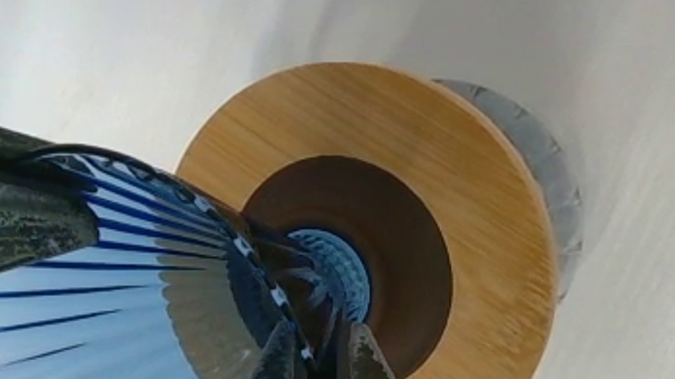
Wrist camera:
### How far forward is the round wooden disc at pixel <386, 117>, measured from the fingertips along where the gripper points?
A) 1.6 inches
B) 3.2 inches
B

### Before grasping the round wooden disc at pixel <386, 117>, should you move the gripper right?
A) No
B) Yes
B

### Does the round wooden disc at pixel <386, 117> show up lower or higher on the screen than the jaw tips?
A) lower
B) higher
B

